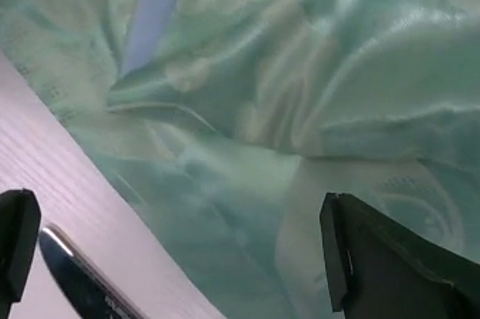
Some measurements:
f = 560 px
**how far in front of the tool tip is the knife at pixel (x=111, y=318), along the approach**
0.019 m

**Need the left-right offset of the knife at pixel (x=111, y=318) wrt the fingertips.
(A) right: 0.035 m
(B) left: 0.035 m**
B

